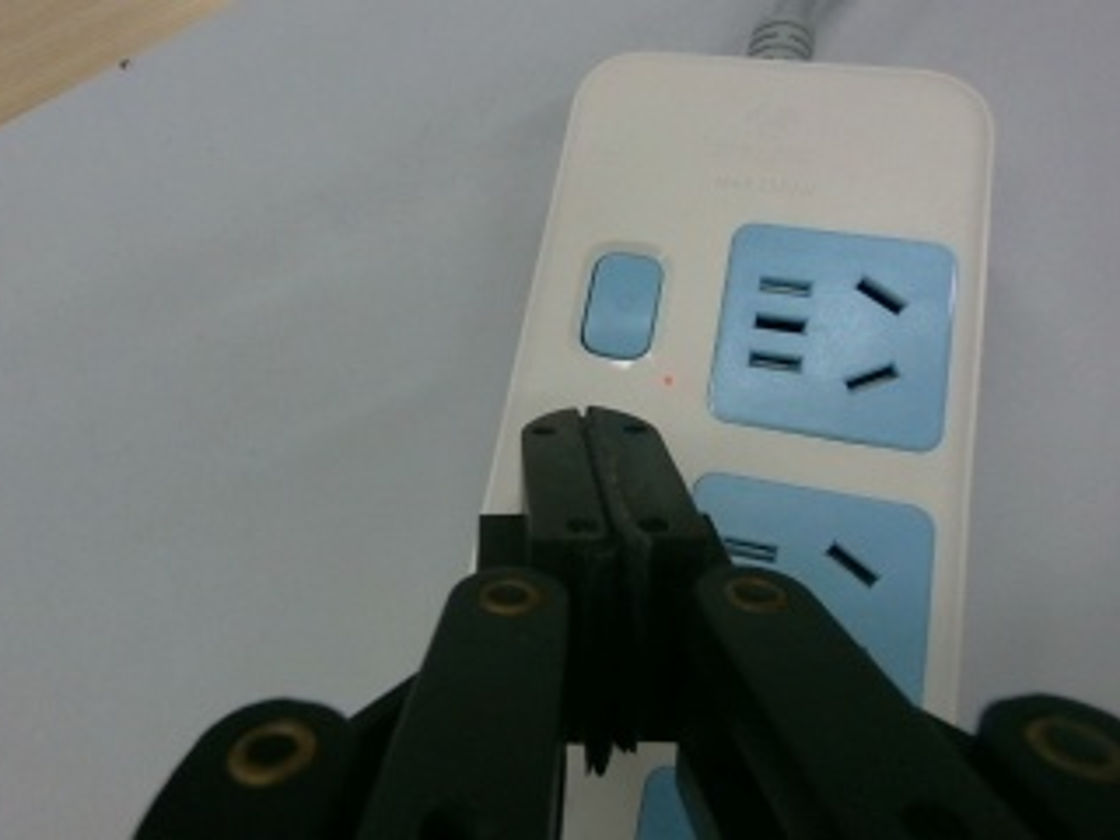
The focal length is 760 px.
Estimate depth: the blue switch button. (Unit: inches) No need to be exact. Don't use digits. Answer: Five inches.
